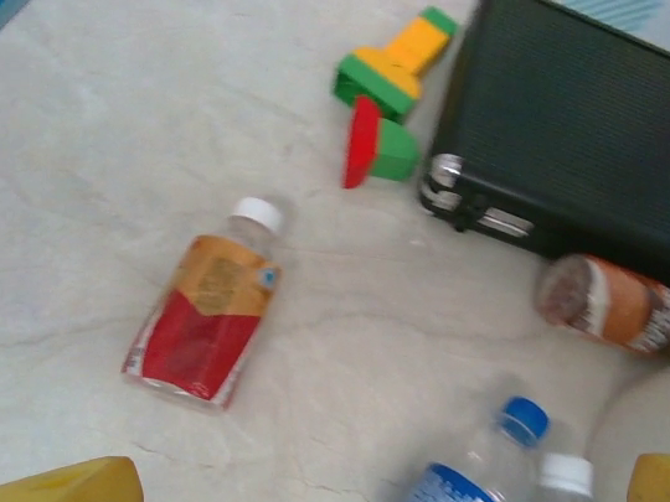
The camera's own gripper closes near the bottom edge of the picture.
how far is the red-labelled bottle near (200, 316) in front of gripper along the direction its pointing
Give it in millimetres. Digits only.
164
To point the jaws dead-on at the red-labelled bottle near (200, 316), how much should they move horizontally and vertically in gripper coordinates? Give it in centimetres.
left: 9.7, down: 5.2
